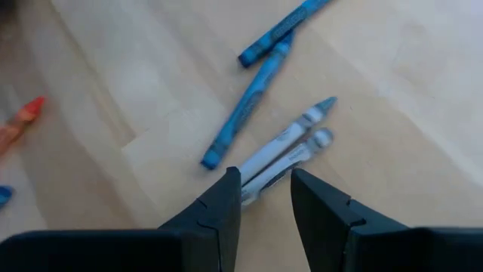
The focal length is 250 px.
<question>If the gripper must move toward the orange crayon near (x=12, y=131), should it shift left or right in this view?</question>
<answer>Left.</answer>
<question>Suppose someone mistakenly exchanged the positions of the blue crayon near (x=257, y=88) and the orange crayon near (x=12, y=131). Would the orange crayon near (x=12, y=131) end up on the left or right of the blue crayon near (x=257, y=88) from this camera's view?</question>
<answer>Right.</answer>
<question>With pixel rows counted downward from the top edge, which has the larger row number, the orange crayon near (x=12, y=131) or the blue crayon near (x=257, y=88)?</question>
<answer>The orange crayon.</answer>
<question>Suppose the photo is turned upside down. Does the orange crayon near (x=12, y=131) end up nearer the top than the blue crayon near (x=257, y=88)?</question>
<answer>Yes.</answer>
